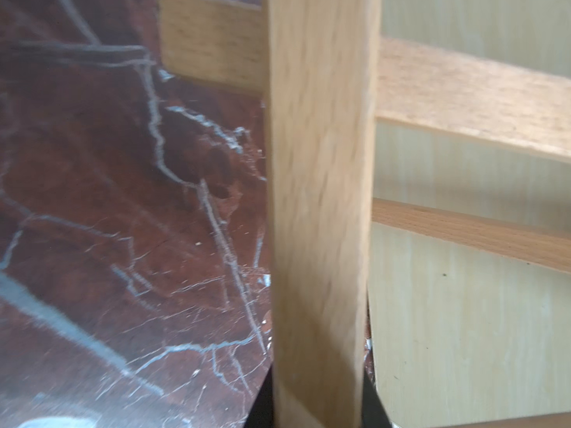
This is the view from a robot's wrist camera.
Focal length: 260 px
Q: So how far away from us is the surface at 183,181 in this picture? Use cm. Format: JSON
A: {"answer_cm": 18.8}
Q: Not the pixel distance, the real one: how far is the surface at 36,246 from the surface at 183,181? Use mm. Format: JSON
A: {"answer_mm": 78}
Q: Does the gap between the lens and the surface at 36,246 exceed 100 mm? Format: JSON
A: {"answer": true}
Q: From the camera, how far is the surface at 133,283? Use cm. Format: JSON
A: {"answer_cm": 17.0}
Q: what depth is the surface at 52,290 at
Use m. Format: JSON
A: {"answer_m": 0.150}
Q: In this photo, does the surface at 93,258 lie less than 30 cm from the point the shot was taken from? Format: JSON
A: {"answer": true}
